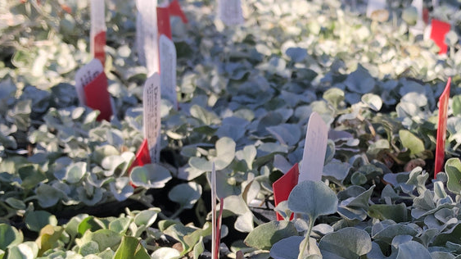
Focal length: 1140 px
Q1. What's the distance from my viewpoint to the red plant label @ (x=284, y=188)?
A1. Roughly 674 mm.

